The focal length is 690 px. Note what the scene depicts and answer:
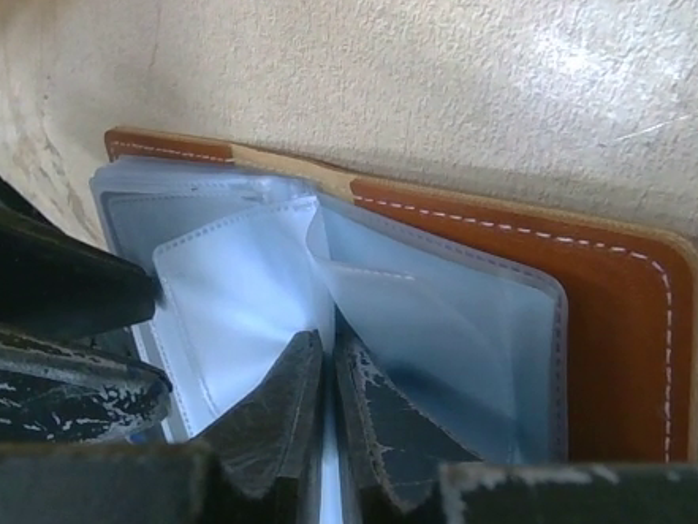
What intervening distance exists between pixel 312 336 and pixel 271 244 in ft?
0.07

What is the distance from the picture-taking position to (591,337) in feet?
0.33

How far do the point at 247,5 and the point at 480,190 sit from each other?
0.06m

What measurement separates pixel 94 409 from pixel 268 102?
7.0 centimetres

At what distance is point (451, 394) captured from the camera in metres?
0.12

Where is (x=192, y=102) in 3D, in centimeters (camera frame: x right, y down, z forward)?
(-3.6, -3.7, 15.8)

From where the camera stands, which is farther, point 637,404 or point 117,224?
point 117,224

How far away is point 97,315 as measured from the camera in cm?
16.7

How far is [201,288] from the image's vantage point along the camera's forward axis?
16.3 cm

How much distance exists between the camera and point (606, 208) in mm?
96

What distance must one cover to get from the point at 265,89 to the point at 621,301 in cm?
8.0

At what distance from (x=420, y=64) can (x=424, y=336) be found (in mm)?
45

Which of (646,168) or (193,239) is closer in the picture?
(646,168)

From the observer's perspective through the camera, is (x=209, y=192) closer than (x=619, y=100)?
No

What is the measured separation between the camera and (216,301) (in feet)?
0.53

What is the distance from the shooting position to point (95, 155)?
0.21 m

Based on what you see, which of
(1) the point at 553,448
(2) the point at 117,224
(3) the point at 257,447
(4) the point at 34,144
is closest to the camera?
(3) the point at 257,447

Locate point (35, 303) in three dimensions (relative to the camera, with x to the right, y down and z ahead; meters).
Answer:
(-0.073, 0.009, 0.159)

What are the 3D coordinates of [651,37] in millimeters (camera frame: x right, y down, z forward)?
(37, -27, 83)

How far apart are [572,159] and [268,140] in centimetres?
6.8

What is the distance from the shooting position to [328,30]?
0.391 feet

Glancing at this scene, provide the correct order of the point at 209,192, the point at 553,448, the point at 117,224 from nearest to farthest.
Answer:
the point at 553,448
the point at 209,192
the point at 117,224

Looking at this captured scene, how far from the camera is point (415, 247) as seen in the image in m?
0.11
